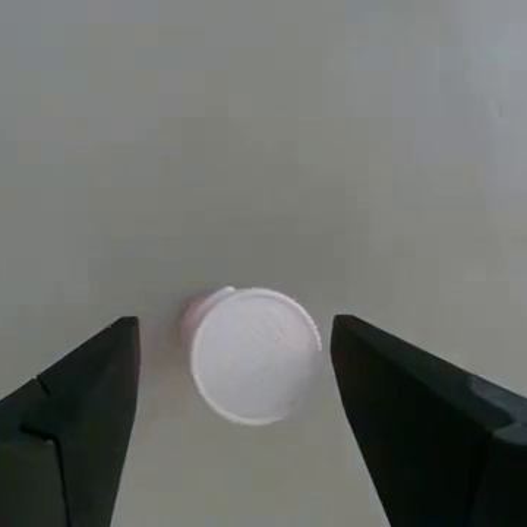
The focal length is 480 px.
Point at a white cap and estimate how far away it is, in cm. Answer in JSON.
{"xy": [252, 356], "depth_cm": 9.1}
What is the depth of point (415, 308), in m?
0.159
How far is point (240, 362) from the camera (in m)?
0.090
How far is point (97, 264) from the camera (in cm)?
15.0
